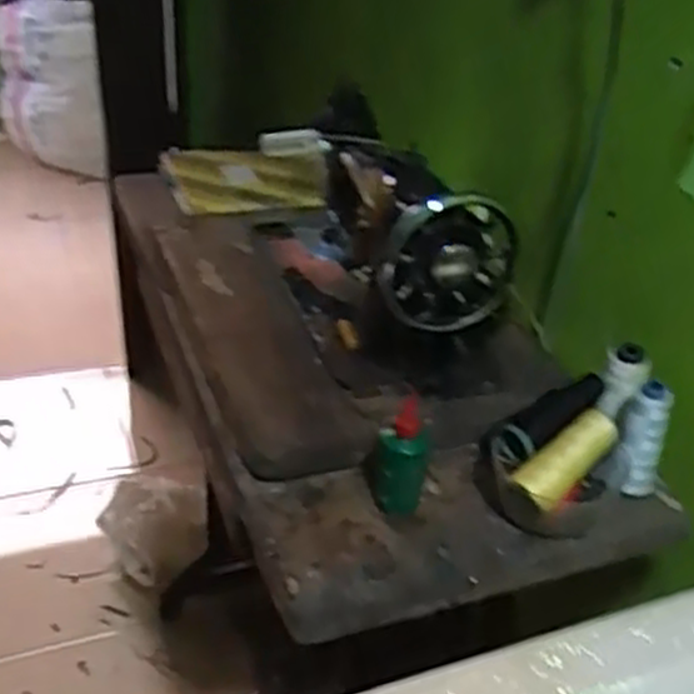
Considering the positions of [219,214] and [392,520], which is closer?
[392,520]

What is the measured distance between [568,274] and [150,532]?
96.2 centimetres

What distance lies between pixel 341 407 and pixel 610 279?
0.34 meters

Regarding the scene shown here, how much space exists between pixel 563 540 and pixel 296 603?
9.59 inches

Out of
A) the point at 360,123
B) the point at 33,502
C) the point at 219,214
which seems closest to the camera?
the point at 360,123

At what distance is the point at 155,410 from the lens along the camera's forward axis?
84.13 inches

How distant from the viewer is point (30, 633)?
1.67m

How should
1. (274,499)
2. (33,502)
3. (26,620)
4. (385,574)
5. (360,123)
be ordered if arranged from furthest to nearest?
(33,502), (26,620), (360,123), (274,499), (385,574)

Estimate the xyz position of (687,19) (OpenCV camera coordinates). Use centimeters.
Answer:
(29.2, -28.1, 80.9)

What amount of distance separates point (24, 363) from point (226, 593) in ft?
3.98

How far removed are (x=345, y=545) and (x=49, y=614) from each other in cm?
107.0

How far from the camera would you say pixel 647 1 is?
79.8 cm

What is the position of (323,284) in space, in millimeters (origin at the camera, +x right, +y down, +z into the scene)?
(-26, -72, 1127)

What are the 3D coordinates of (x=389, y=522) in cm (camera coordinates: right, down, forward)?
(3.8, 15.5, 84.1)

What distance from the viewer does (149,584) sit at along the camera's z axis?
5.668 feet

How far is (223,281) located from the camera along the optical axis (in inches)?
42.75

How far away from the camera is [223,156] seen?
4.775 ft

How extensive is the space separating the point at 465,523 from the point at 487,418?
14.1 cm

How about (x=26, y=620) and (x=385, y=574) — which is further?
(x=26, y=620)

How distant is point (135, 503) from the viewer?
66.85 inches

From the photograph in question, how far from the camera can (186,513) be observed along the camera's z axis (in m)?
1.70

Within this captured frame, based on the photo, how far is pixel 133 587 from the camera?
5.796 feet
